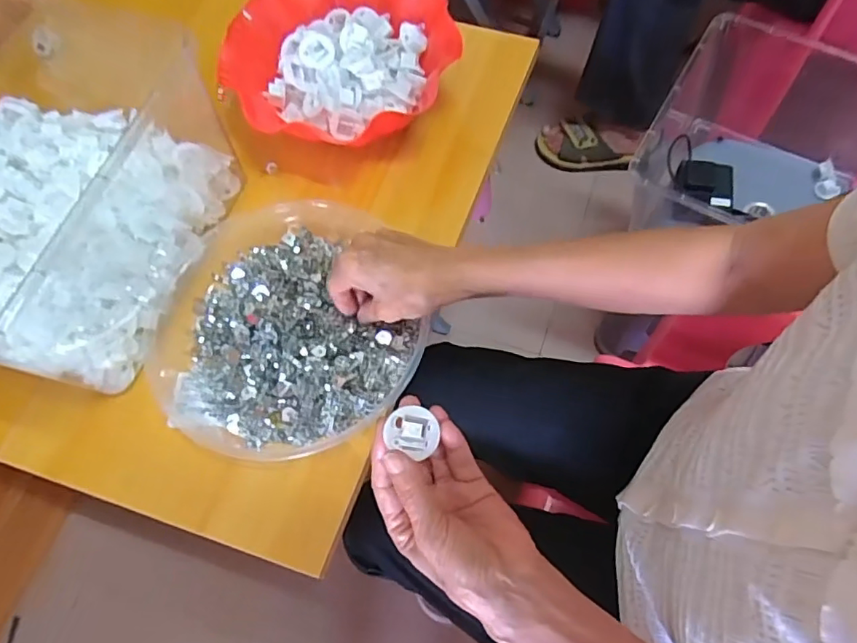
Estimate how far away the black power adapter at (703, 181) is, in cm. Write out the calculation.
Edge pixels: (673, 184), (734, 184)
Real size ~ 8.1 cm
Size in pixels = 734 - 673 = 61 px
Focal length ~ 540 px
Distance from the camera = focal length * real size / size in pixels = 540 * 8.1 / 61 = 71.7 cm
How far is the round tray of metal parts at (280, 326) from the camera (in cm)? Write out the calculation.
Edge pixels: (157, 330), (428, 330)
Real size ~ 23.7 cm
Size in pixels = 428 - 157 = 271 px
Distance from the camera = focal length * real size / size in pixels = 540 * 23.7 / 271 = 47.2 cm
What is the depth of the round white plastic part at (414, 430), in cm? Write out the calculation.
Edge pixels: (382, 434), (440, 434)
Real size ~ 3.5 cm
Size in pixels = 440 - 382 = 58 px
Distance from the camera = focal length * real size / size in pixels = 540 * 3.5 / 58 = 32.6 cm
